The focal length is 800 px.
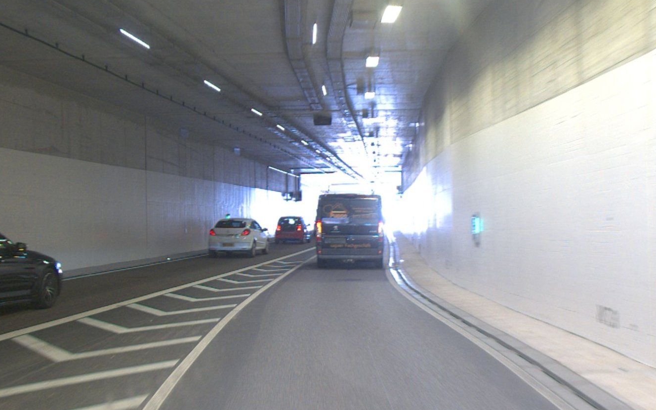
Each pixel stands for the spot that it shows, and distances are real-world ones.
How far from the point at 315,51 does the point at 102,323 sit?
855 centimetres

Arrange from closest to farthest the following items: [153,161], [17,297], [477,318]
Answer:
1. [477,318]
2. [17,297]
3. [153,161]

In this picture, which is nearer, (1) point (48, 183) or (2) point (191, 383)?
(2) point (191, 383)

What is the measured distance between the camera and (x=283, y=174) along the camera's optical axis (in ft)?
197

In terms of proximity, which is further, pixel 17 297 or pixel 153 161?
pixel 153 161

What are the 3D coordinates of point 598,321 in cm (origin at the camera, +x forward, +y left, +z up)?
(933, -324, -133)

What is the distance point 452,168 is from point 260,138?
2094 cm

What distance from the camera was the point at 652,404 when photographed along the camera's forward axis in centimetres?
627

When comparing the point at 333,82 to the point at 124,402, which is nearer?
the point at 124,402

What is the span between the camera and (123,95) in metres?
24.3

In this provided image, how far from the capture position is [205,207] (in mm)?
36908

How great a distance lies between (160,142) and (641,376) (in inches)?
1010

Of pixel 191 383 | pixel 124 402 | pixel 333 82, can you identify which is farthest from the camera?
pixel 333 82

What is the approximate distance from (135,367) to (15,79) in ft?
45.9

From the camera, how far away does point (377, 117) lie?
30.4 metres

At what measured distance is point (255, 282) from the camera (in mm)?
19402

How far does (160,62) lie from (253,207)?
2895 cm

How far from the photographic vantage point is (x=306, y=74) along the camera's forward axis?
2011 centimetres

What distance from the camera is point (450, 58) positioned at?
18168mm

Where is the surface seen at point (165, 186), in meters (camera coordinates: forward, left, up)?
(31.30, 6.21, 0.66)

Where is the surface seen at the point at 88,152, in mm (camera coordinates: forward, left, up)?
(24340, 7083, 1484)

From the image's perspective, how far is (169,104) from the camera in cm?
2615

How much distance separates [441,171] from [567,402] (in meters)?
14.3
